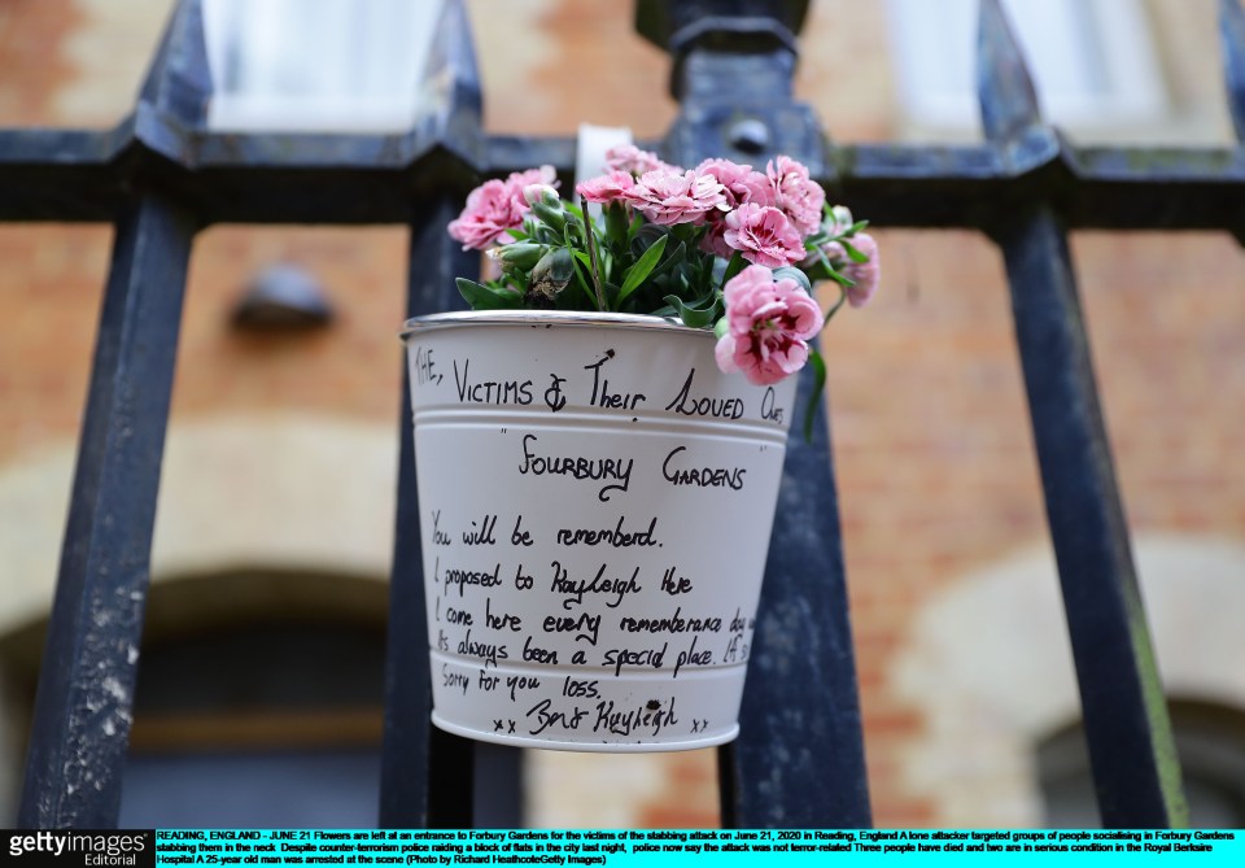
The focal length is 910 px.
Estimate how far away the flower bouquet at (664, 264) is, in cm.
50.9
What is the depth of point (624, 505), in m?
0.491
